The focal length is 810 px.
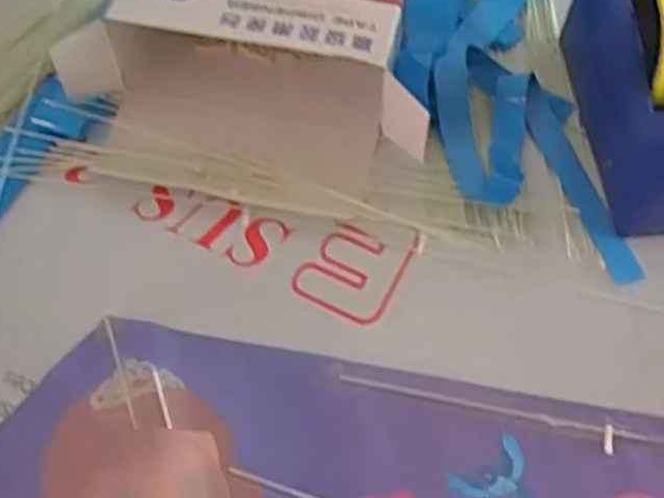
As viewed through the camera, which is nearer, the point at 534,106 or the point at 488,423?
the point at 488,423

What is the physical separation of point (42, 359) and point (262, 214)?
7.05 inches

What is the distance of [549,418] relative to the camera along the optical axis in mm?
516

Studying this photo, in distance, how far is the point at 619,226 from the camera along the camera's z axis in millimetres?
589

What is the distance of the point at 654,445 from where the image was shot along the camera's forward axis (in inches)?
19.89

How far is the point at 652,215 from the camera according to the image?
1.873 feet

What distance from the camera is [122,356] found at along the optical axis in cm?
53.8

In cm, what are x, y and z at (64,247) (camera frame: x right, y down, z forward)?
(-18.9, -0.1, 58.1)

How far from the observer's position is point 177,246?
0.583m

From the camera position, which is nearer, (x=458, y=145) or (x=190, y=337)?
(x=190, y=337)

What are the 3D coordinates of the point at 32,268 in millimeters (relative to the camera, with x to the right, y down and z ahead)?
(-208, 13, 572)

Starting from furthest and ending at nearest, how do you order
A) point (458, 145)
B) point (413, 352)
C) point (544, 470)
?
point (458, 145) > point (413, 352) > point (544, 470)

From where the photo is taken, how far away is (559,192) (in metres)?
0.597

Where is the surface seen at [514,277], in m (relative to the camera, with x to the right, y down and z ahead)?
(0.128, 0.020, 0.568)

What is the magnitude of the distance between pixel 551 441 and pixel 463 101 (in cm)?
25.5

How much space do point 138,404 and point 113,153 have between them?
20.6cm

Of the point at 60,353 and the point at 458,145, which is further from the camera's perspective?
the point at 458,145

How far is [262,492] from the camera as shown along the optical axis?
0.494m

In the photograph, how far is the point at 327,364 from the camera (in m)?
0.539

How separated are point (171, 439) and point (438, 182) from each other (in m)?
0.262

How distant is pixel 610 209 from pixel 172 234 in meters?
0.320

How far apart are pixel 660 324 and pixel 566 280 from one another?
6.8 cm

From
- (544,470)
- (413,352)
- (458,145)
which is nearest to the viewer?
(544,470)
